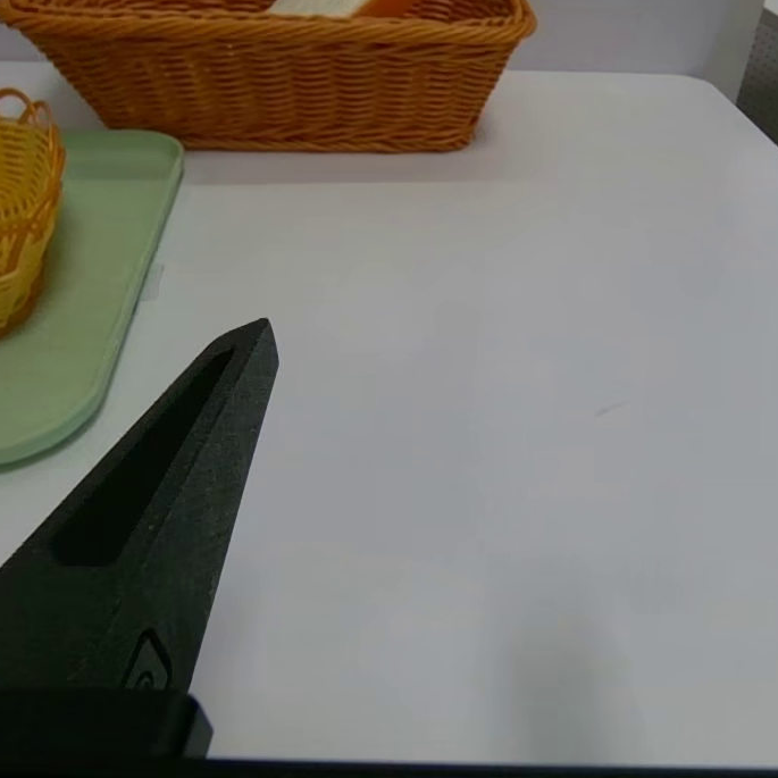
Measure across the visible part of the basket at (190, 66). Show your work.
Physical size: about 25.5 cm
Edge pixels: (47, 56), (509, 56)
Size in pixels = 509 - 47 = 462 px
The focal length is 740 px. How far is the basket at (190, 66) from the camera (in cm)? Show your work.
Distance from the camera = focal length * physical size / size in pixels = 740 * 25.5 / 462 = 40.8 cm
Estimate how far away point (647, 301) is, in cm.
36.7
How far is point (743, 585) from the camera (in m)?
0.244
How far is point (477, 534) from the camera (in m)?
0.253
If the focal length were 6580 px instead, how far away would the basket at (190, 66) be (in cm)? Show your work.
Distance from the camera = focal length * physical size / size in pixels = 6580 * 25.5 / 462 = 363.2 cm
